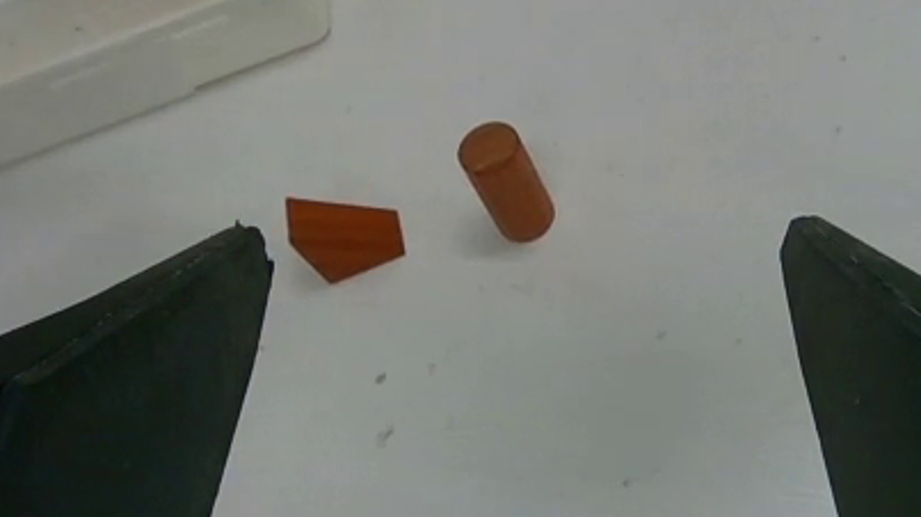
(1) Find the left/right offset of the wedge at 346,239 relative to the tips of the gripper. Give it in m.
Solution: 0.095 meters left
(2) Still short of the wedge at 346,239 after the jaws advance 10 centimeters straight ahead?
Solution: Yes
